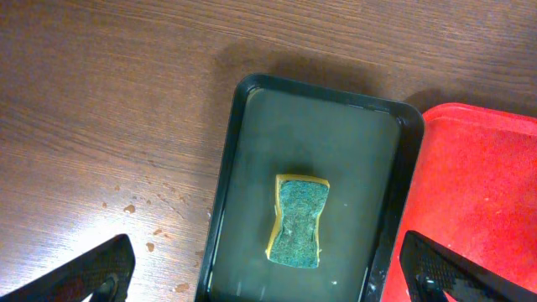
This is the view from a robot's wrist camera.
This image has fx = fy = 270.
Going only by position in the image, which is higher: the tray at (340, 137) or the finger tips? The tray at (340, 137)
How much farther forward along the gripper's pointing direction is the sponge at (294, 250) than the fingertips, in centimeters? 14.1 cm
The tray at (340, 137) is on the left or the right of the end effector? Right
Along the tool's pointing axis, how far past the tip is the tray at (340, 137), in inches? 8.2 in
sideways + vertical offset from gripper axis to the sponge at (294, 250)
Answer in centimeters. Right: 2.6 cm, down: 14.8 cm
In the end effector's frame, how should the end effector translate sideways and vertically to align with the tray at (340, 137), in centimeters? Right: 7.9 cm, down: 4.7 cm
